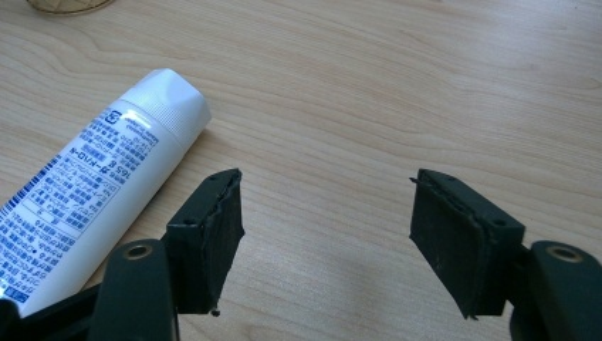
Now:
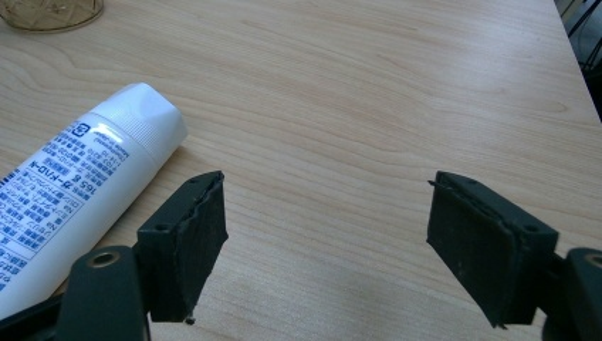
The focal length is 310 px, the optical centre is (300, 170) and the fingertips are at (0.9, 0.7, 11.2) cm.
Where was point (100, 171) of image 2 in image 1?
[133, 156]
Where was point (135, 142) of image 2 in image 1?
[163, 128]
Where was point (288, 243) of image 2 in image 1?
[310, 224]
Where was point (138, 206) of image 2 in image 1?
[167, 188]
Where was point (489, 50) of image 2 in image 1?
[519, 22]
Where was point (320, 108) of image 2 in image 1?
[340, 89]
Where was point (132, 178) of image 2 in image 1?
[162, 162]
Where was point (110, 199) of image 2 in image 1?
[142, 183]
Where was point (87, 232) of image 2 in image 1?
[124, 213]
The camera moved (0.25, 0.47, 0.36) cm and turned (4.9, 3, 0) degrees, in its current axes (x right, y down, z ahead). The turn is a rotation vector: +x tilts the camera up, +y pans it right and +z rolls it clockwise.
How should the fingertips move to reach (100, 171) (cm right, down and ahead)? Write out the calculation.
Same point in image 1: (133, 156)
Lens distortion: small
With the camera's turn undone = (133, 156) rotated by (-4.9, -3, 0) degrees = (111, 183)
Shift in y = 183 - 171 = 12 px
Pixels from centre = 183 - 170 = 13 px
Depth = (focal length × move down - pixels from centre × move ahead) / shift = (310 × 0.47 - 13 × 0.36) / 12 = (145.7 - 4.68) / 12 = 141.02 / 12 = 11.8 cm
Right of the camera = (x - centre x) × depth / focal length = (100 - 300) × 11.8 / 310 = -7.6 cm
Down from the camera = (y - centre y) × depth / focal length = (171 - 170) × 11.8 / 310 = 0.0 cm
From the fingertips = (right, down, depth) - fingertips = (-7.6, 0.0, 11.8) - (0.9, 0.7, 11.2) = (-8.5, -0.7, 0.6) cm
Between the fingers? no
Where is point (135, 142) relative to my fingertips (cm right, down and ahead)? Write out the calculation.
Same point in image 1: (163, 128)
Lens distortion: small
With the camera's turn undone = (163, 128) rotated by (-4.9, -3, 0) degrees = (144, 154)
Shift in y = 154 - 142 = 12 px
Pixels from centre = 154 - 170 = -16 px
Depth = (focal length × move down - pixels from centre × move ahead) / shift = (310 × 0.47 - (-16) × 0.36) / 12 = (145.7 - (-5.76)) / 12 = 151.46 / 12 = 12.6 cm
Right of the camera = (x - centre x) × depth / focal length = (135 - 300) × 12.6 / 310 = -6.7 cm
Down from the camera = (y - centre y) × depth / focal length = (142 - 170) × 12.6 / 310 = -1.1 cm
From the fingertips = (right, down, depth) - fingertips = (-6.7, -1.1, 12.6) - (0.9, 0.7, 11.2) = (-7.6, -1.8, 1.4) cm
Between the fingers? no
